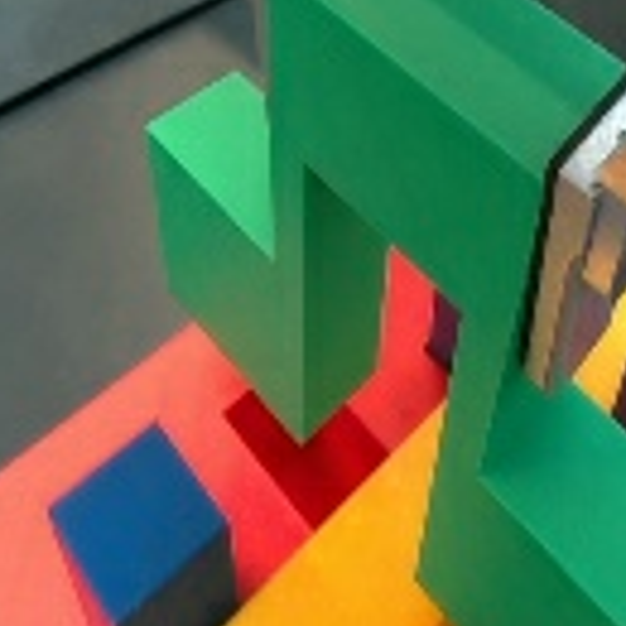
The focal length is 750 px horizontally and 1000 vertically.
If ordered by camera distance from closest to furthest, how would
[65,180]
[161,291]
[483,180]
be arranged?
[483,180] → [161,291] → [65,180]

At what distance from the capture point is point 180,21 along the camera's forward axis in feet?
1.638

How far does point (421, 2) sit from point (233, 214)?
6.6 cm

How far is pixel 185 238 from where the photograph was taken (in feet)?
0.659

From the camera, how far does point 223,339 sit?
207mm

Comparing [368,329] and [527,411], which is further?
[368,329]

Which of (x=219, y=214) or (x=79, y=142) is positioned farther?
(x=79, y=142)

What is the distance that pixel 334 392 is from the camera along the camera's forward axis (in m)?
0.193

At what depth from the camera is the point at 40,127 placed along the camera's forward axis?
0.440 m

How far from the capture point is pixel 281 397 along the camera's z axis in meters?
0.193

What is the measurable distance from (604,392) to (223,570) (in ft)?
0.397

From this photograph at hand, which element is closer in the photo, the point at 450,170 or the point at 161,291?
the point at 450,170

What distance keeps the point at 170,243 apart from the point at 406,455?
0.260 ft

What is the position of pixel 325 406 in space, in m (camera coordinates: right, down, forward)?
(0.003, 0.018, 0.194)

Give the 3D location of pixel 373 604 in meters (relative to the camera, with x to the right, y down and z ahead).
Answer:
(0.016, 0.056, 0.190)

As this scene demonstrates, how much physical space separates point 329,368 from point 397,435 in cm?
7.4

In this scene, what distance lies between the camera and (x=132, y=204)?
403mm

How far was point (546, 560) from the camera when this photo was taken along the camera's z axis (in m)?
0.134

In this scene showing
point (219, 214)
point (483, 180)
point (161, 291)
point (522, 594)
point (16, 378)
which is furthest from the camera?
point (161, 291)

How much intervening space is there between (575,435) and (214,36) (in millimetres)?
391

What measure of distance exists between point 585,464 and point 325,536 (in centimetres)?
8.0

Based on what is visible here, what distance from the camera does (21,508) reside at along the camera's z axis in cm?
24.2

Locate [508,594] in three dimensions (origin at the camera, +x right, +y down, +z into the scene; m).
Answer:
(0.040, 0.043, 0.147)
